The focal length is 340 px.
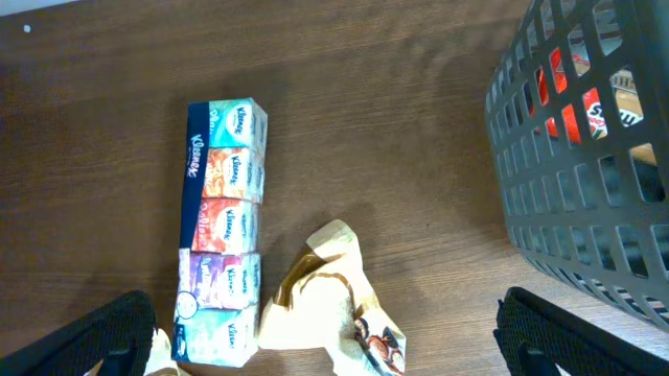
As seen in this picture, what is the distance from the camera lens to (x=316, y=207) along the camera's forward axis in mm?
394

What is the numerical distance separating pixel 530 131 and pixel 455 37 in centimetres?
21.0

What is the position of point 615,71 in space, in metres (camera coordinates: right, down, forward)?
(0.124, -0.052, 0.149)

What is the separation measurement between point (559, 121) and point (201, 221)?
30.9 cm

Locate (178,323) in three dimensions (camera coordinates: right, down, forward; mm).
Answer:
(-154, 132, 329)

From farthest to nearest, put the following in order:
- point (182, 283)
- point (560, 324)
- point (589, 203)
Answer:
point (182, 283)
point (589, 203)
point (560, 324)

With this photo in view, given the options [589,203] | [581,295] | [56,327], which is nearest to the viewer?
[589,203]

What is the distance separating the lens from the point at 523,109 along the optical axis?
25.9 centimetres

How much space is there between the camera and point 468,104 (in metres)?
0.395

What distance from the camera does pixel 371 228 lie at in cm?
38.5

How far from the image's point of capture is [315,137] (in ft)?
1.333

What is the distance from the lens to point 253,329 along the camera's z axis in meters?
0.346

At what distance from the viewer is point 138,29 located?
44.9 cm

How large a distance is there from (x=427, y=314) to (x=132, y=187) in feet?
1.251

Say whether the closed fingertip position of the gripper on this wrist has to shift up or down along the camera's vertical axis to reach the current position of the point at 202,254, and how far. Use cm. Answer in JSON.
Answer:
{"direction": "down", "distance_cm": 3.1}

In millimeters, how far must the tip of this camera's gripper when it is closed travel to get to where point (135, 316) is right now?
51

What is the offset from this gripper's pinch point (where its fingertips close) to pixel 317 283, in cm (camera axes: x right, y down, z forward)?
(-1.7, 6.0, 23.8)

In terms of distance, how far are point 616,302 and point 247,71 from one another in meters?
0.419

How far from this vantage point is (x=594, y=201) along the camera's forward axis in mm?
184

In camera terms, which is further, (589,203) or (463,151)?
(463,151)

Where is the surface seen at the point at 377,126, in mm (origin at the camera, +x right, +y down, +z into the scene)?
(50, -73, 401)

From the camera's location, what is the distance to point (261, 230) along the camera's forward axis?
0.395 metres

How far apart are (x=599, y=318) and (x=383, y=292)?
0.226 m

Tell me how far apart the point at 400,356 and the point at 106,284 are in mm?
350

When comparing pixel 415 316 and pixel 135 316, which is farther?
pixel 415 316

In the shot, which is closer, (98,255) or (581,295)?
(581,295)

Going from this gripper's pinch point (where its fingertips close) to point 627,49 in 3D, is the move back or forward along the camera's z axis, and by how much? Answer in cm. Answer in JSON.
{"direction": "forward", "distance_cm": 4.5}
